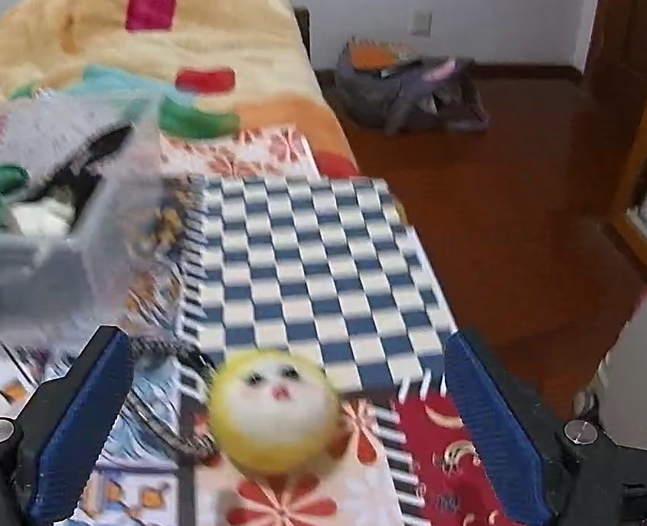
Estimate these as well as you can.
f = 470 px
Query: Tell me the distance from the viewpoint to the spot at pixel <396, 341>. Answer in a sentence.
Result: The distance from the camera to the spot at pixel <396, 341> is 23 centimeters.
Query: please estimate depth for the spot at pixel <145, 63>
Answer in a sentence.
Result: The z-distance from the camera to the spot at pixel <145, 63> is 60 centimeters.
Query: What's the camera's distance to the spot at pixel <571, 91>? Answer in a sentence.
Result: The spot at pixel <571, 91> lies at roughly 183 centimeters from the camera.
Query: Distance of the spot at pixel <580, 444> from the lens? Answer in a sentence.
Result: The distance from the camera to the spot at pixel <580, 444> is 7 centimeters.
